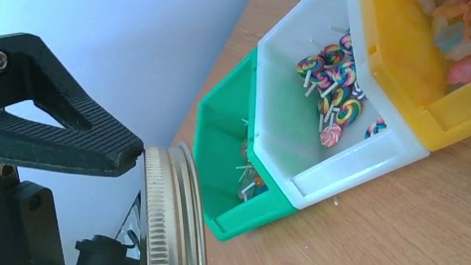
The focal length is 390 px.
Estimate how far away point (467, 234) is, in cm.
24.4
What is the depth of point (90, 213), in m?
0.902
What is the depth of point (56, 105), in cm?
12.9
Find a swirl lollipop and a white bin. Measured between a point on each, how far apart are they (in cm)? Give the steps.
Swirl lollipop: pixel (349, 113), depth ≈ 35.9 cm
White bin: pixel (309, 172), depth ≈ 32.6 cm
Gap in the image plane ≈ 7.4 cm
Depth gap = 35.9 - 32.6 = 3.3 cm
Distance = sqrt(gap in the image plane^2 + depth gap^2) = sqrt(7.4^2 + 3.3^2) = 8.1 cm
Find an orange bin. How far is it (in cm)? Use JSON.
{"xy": [408, 66], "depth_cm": 26.3}
